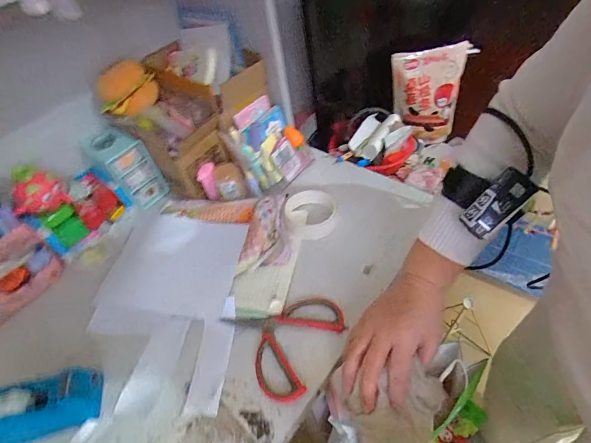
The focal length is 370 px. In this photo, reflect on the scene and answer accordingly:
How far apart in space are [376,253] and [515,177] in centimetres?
23.8

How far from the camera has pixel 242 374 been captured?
1.472 ft

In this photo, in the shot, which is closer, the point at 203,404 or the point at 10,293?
the point at 203,404

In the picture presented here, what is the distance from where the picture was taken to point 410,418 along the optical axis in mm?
380

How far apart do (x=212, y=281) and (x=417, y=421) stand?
30.3cm

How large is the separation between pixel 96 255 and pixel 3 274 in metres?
0.120

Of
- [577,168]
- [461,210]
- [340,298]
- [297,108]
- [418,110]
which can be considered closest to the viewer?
[577,168]

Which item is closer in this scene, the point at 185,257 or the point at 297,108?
the point at 185,257

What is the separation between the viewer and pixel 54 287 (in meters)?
0.555

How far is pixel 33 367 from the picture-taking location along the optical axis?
50.3 centimetres

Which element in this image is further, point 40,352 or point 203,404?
point 40,352

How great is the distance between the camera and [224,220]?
0.579 m

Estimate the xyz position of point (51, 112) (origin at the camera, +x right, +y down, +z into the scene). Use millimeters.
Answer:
(-350, -157, 538)

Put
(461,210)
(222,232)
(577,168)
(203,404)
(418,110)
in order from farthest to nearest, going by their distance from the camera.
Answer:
1. (418,110)
2. (222,232)
3. (203,404)
4. (461,210)
5. (577,168)

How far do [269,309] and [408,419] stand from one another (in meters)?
0.208

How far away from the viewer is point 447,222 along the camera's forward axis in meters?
0.389

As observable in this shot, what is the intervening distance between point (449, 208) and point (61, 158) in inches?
22.91

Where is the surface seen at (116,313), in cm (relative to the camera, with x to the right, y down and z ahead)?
(-24.6, 12.6, 51.9)

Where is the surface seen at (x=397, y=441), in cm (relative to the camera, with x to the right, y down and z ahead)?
(10.4, 22.3, 37.2)

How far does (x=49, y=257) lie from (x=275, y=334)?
368 millimetres

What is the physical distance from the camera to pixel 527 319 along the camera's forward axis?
599 mm

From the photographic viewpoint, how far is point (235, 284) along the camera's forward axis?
0.509 meters

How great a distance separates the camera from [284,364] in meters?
0.447
